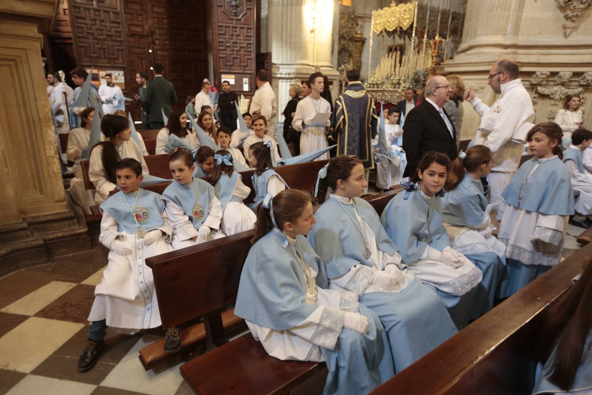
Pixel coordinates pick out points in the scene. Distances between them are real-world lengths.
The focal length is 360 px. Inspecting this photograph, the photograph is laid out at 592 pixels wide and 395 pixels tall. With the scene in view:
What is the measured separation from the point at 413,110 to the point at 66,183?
195 inches

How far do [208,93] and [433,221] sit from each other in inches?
253

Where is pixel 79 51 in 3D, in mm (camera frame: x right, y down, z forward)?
(-4730, -3190, 7750)

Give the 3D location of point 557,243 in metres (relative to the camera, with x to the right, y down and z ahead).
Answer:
(1.96, 0.34, 2.66)

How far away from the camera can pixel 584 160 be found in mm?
4895

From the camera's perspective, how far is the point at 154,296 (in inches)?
88.0

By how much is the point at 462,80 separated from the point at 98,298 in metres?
6.88

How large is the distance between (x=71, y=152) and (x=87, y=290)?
201cm

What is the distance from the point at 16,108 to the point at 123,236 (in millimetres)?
1793

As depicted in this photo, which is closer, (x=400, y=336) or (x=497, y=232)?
(x=400, y=336)

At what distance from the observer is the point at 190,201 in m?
2.62

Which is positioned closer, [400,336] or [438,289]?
[400,336]

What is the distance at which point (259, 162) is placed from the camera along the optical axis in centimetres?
304

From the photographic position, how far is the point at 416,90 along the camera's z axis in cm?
848

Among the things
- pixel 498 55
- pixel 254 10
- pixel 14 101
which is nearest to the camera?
pixel 14 101

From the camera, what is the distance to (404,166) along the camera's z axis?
5738 millimetres

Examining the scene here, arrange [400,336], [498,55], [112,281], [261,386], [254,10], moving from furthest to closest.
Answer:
[254,10]
[498,55]
[112,281]
[400,336]
[261,386]

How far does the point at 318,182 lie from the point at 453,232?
1241 millimetres

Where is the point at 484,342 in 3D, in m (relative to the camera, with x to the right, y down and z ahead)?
(0.60, 0.46, 1.13)

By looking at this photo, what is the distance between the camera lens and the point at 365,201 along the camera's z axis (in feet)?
7.74

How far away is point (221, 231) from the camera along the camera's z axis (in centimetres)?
280

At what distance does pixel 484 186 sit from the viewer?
349 centimetres

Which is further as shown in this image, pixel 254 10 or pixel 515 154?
pixel 254 10
